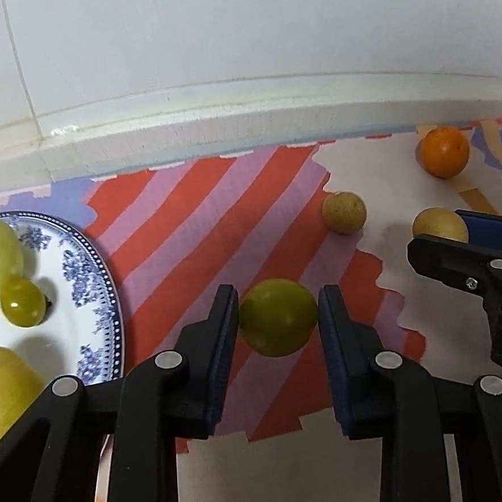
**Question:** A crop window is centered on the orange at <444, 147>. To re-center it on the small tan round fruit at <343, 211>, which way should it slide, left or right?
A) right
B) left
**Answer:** B

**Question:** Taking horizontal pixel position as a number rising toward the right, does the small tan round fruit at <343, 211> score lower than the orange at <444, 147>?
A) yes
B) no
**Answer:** A

